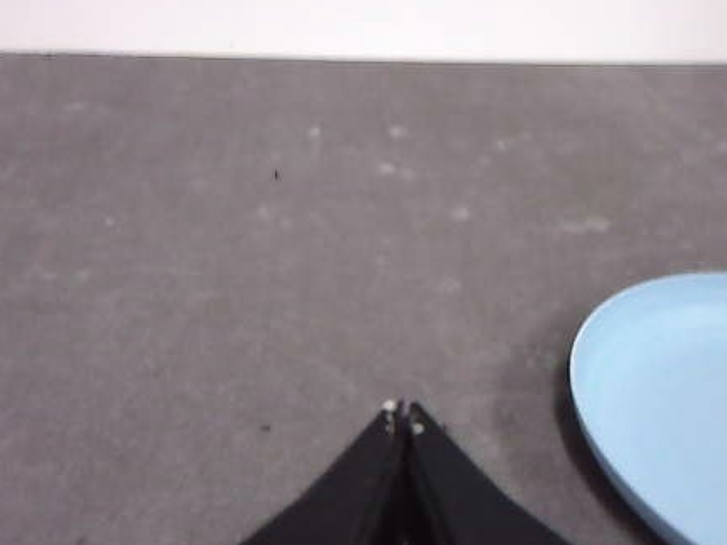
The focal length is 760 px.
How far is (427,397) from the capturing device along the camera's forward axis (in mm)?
325

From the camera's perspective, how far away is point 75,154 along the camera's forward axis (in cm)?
52.8

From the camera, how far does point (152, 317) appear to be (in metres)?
0.368

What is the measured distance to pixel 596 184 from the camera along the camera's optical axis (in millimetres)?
523

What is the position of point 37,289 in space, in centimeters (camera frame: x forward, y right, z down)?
(38.6, -16.1, 0.8)

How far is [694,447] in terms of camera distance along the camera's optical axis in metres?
0.298

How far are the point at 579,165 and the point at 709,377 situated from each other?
0.246 meters

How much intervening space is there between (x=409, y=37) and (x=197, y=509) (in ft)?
1.899

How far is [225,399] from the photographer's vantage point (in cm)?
32.0

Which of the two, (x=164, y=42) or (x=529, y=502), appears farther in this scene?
(x=164, y=42)

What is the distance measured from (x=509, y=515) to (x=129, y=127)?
539mm

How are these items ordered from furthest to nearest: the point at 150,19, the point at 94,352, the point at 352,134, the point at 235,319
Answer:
the point at 150,19, the point at 352,134, the point at 235,319, the point at 94,352

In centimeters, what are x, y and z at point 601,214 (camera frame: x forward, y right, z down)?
(48.2, 15.4, -3.8)

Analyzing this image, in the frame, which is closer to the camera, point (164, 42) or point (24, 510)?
point (24, 510)

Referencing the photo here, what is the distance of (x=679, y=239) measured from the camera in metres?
0.460

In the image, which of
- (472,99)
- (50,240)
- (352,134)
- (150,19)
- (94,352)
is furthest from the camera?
(150,19)

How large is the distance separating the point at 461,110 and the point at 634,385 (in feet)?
1.198

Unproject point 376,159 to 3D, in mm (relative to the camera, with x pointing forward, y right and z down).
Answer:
(544, 9, -82)

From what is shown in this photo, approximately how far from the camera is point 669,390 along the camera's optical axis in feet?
1.073

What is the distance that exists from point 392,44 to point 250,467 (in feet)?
1.815

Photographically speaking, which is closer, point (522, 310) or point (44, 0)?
point (522, 310)

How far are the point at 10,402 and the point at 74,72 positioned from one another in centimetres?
44.0

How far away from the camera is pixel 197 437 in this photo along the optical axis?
0.985 ft
